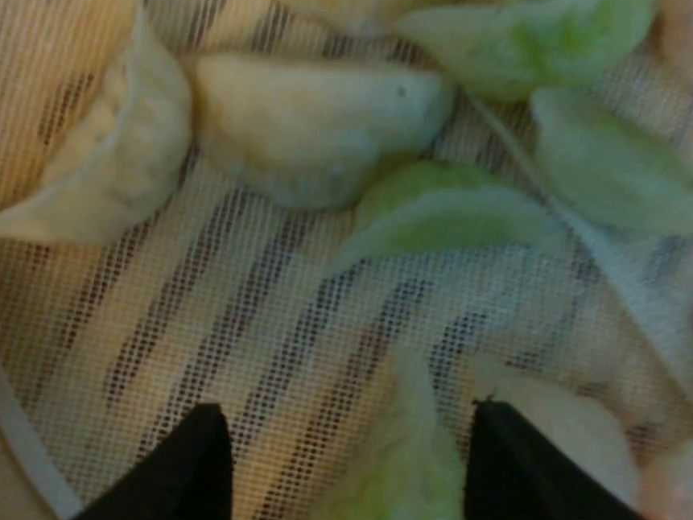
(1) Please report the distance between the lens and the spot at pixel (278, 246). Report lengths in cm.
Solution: Roughly 14.8 centimetres.
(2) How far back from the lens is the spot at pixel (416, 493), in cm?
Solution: Roughly 13.8 centimetres.
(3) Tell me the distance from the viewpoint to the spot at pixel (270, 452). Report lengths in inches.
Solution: Roughly 5.6 inches.
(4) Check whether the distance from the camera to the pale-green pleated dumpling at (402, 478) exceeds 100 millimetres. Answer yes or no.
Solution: Yes.
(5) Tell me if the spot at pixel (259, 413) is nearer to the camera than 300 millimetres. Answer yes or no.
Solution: Yes.
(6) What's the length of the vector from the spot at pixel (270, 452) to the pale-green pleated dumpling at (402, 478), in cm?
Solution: Roughly 2.6 centimetres.
